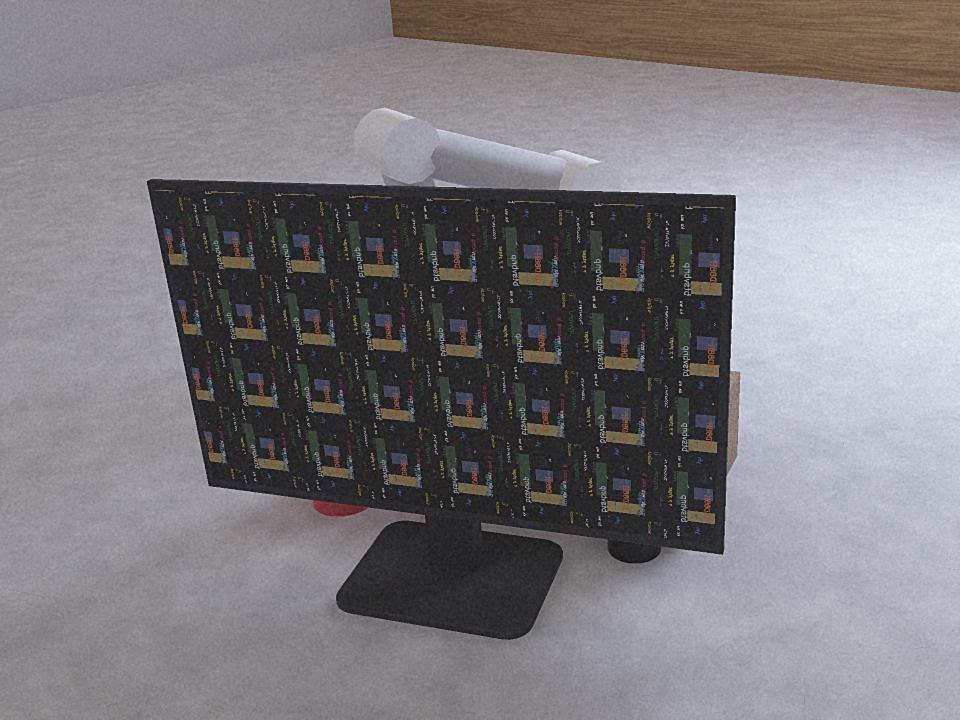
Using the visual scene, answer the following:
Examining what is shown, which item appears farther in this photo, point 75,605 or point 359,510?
point 359,510

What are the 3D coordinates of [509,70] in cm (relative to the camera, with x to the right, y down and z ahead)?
(11.2, -110.1, 405.4)

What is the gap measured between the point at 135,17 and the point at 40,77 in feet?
1.495

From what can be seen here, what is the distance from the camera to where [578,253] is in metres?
0.961

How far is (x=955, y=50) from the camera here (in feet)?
10.362

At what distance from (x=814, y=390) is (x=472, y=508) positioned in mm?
640

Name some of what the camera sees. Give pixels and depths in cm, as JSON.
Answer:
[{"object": "monitor", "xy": [460, 372], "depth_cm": 105.5}]

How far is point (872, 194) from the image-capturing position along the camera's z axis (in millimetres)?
2340

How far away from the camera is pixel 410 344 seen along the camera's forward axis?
3.479 ft

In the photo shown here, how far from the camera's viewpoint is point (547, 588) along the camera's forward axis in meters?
1.137

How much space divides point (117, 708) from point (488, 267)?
0.554 m

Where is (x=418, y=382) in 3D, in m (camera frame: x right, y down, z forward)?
(-0.062, 0.023, 1.076)

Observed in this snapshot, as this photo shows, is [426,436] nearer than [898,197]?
Yes

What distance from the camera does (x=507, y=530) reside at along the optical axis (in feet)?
4.120

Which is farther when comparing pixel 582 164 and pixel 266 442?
pixel 582 164

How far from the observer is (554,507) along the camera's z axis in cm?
108.7

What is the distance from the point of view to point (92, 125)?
3636mm

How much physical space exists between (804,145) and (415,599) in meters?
2.029
